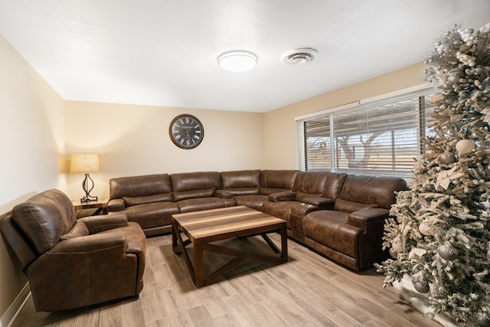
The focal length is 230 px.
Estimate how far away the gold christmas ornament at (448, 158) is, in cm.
168.0
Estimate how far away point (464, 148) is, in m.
1.530
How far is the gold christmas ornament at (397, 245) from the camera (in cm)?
191.0
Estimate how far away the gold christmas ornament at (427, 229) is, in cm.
165.3
